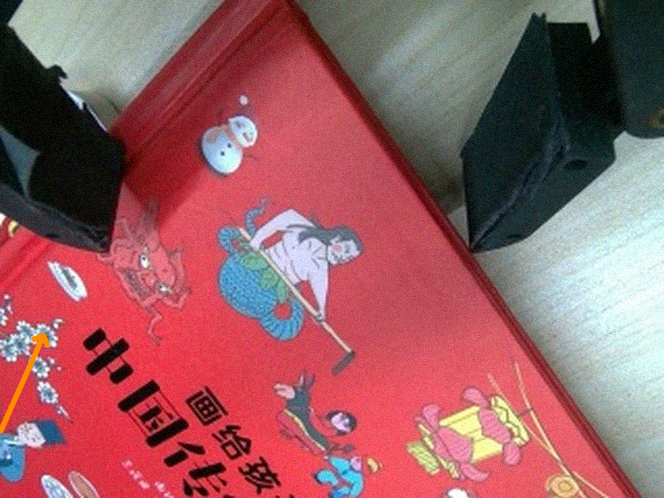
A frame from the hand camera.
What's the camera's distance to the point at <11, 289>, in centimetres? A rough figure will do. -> Estimated at 12 cm.
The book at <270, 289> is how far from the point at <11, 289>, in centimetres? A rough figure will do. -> My estimate is 8 cm.
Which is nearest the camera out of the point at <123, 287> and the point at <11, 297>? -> Going with the point at <123, 287>.
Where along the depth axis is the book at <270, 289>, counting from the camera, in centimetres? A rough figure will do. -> It's about 9 cm away.
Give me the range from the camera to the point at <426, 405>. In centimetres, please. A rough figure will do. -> Roughly 9 cm from the viewpoint.
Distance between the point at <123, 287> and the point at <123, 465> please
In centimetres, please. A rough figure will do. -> Somewhere around 6 cm.
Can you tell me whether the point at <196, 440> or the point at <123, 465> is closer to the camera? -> That's the point at <196, 440>.
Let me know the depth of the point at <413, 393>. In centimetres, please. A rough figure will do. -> 9 cm, roughly.
